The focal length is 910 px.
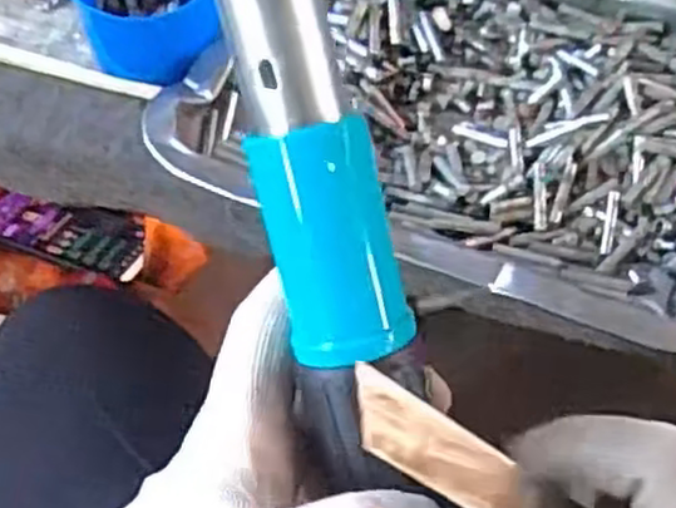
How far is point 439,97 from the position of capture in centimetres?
42.3

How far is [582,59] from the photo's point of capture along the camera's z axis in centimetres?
42.4

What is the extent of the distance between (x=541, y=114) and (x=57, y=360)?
302 mm

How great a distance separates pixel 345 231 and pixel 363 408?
0.045 metres

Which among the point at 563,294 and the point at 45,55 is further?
the point at 45,55

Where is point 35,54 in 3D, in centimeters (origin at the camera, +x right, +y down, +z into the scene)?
(-13.9, -9.1, 44.1)

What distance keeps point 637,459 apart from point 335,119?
0.361ft

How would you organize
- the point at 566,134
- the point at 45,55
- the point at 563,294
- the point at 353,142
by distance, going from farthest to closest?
the point at 45,55 → the point at 566,134 → the point at 563,294 → the point at 353,142

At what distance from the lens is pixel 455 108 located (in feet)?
1.379

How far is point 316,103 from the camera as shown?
0.716 feet

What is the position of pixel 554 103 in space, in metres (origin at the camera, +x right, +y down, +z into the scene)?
(0.095, -0.065, 0.405)

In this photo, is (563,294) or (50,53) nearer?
(563,294)

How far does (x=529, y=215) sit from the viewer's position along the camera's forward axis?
1.235 ft

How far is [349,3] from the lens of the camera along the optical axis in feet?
1.395

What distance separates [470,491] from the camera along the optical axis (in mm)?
217

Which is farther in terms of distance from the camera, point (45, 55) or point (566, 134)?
point (45, 55)

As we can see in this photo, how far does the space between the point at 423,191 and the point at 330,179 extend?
16.1 centimetres

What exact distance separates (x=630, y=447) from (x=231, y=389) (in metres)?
0.103

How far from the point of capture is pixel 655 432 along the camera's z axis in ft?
0.725

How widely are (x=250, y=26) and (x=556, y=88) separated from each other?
22.9cm

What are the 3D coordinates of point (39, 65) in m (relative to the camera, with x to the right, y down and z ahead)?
(-0.137, -0.085, 0.440)

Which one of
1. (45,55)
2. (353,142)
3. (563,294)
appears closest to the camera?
(353,142)

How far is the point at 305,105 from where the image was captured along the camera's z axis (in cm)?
21.7
